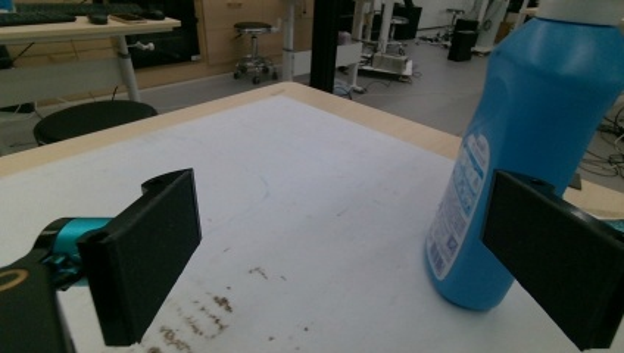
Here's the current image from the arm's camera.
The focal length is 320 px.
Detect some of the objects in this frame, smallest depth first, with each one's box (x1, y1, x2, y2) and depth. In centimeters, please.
1. blue plastic bottle: [425, 0, 624, 310], 13.9 cm
2. black round stool: [34, 100, 157, 146], 86.9 cm
3. black computer keyboard: [0, 12, 75, 26], 108.1 cm
4. black computer mouse: [87, 13, 107, 25], 118.9 cm
5. black round stool: [234, 22, 278, 84], 280.5 cm
6. black round stool: [386, 16, 409, 56], 318.8 cm
7. black trash bin: [447, 31, 477, 62], 346.5 cm

